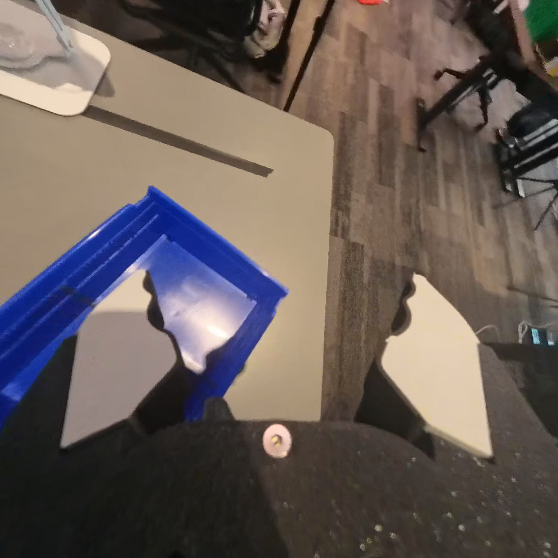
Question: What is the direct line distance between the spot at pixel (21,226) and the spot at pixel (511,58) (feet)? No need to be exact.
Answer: 9

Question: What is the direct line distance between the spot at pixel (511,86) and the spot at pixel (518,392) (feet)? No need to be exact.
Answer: 15

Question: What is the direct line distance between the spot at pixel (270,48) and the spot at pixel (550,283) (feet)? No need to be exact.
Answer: 10

